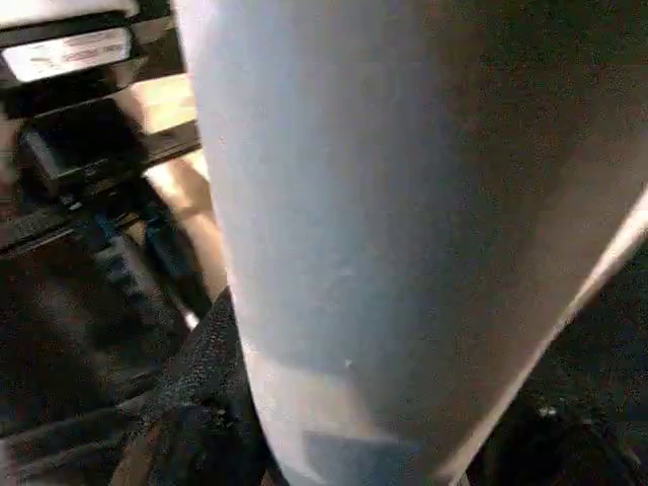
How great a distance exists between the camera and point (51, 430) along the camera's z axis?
0.461 ft

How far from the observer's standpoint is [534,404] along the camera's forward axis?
0.228ft

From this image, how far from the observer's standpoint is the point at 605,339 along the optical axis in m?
0.185

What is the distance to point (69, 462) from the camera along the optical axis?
13.3 centimetres

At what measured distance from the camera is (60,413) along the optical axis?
0.145m

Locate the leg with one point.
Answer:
[384, 233]

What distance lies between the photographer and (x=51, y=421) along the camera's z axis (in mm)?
143

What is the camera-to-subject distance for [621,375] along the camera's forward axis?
0.572 ft

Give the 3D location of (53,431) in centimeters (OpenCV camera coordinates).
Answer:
(-9.2, 6.6, 14.0)

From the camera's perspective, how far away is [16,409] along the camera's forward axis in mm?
145

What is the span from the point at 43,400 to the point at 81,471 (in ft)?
0.113

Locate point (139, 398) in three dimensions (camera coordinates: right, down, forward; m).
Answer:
(-0.066, 0.057, 0.149)
